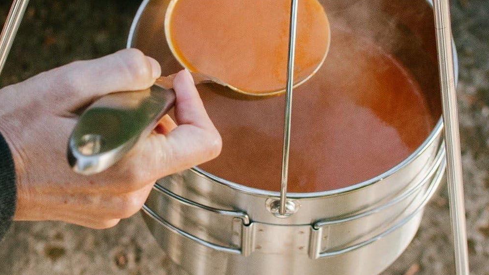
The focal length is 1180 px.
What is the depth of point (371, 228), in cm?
69.9
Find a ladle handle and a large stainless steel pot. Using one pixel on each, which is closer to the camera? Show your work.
Ladle handle: pixel (115, 127), depth ≈ 57.1 cm
Large stainless steel pot: pixel (319, 219), depth ≈ 66.8 cm
Depths: 57.1 < 66.8
Closer: ladle handle
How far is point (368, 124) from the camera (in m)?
0.772
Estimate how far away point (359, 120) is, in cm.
77.2
